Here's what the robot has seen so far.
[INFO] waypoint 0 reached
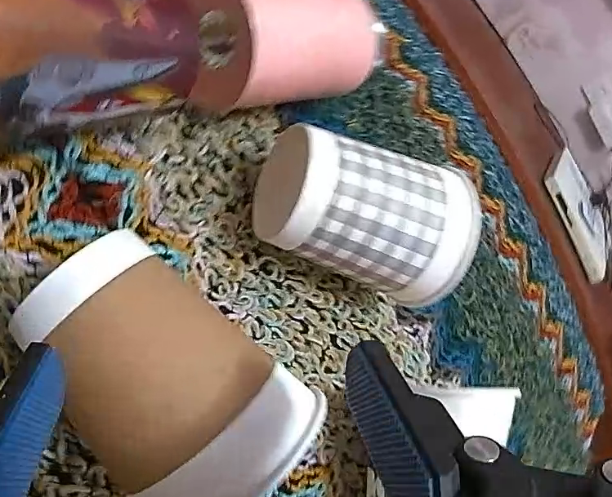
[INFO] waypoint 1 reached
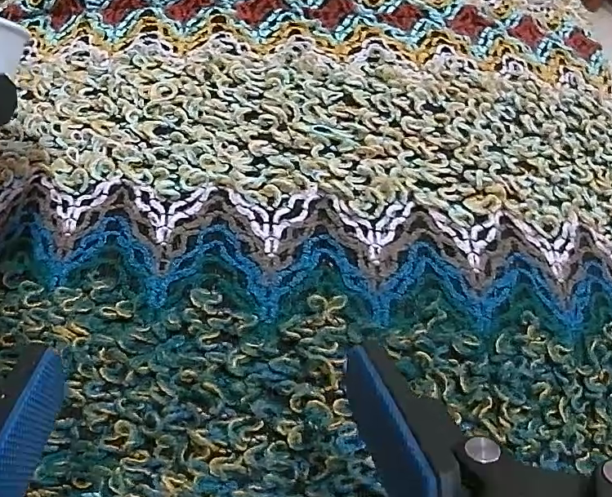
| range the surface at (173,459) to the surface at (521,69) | 25.0 cm |
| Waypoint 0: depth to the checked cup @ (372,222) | 20.5 cm |
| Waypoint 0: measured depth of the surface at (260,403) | 13.2 cm |
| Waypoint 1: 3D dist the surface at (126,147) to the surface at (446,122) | 14.8 cm |
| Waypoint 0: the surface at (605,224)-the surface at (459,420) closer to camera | The surface at (459,420) |
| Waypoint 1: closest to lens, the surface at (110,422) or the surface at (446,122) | The surface at (110,422) |
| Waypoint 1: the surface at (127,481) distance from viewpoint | 15.1 cm |
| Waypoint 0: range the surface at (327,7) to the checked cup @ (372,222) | 10.9 cm |
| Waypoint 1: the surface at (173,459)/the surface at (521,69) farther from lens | The surface at (521,69) |
